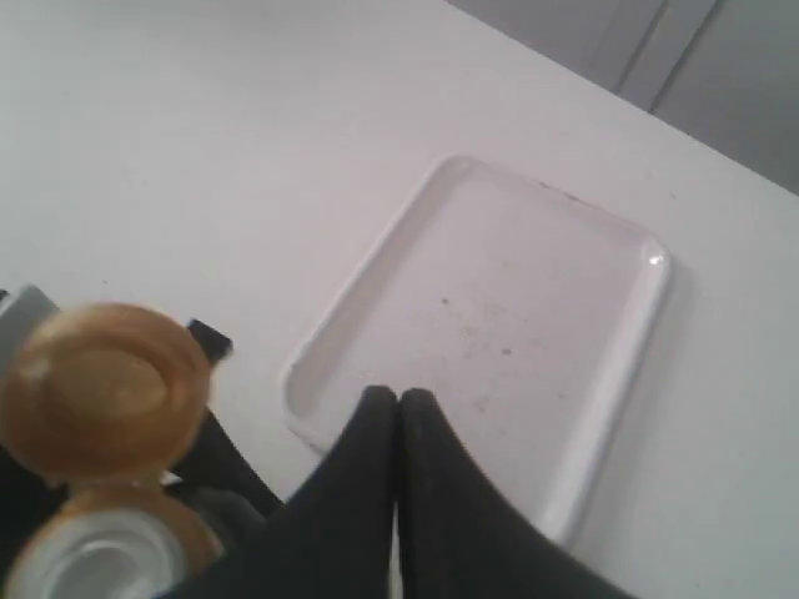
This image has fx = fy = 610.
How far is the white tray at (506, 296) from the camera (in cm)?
40.4
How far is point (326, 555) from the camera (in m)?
0.065
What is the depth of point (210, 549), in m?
0.128
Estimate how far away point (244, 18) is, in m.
0.566
